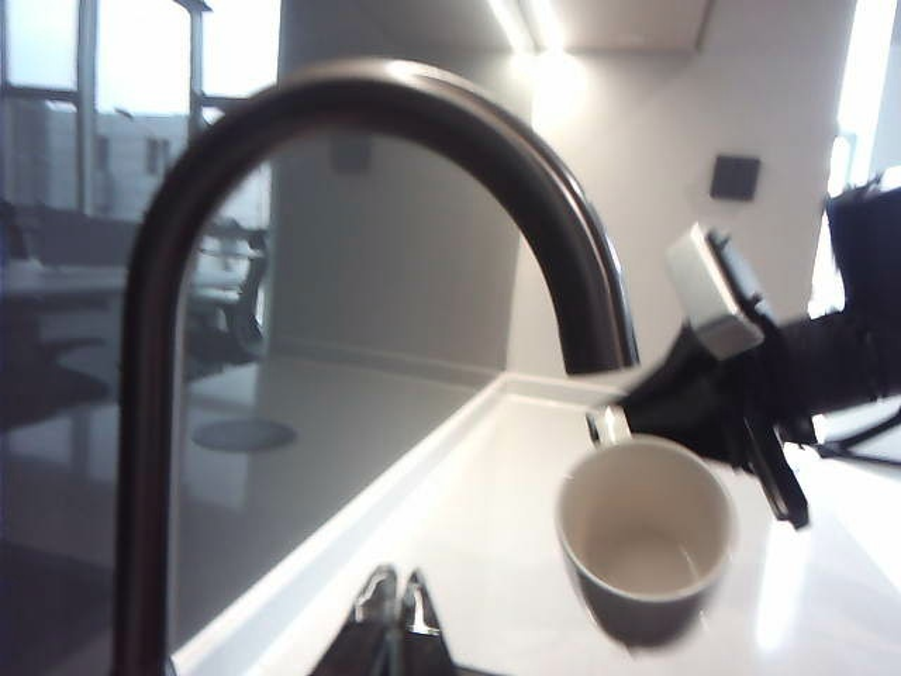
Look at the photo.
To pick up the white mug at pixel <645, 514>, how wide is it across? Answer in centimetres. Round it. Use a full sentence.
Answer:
In reality, the white mug at pixel <645, 514> is 8 centimetres wide.
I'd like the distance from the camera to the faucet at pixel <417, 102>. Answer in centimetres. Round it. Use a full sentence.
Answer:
The distance from the camera to the faucet at pixel <417, 102> is 21 centimetres.
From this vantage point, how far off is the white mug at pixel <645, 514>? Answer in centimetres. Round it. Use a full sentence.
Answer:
From where the picture was taken, the white mug at pixel <645, 514> is about 35 centimetres away.
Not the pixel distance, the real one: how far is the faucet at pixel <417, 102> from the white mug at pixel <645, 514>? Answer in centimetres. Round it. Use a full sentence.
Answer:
Going straight from the faucet at pixel <417, 102> to the white mug at pixel <645, 514> covers 25 centimetres.
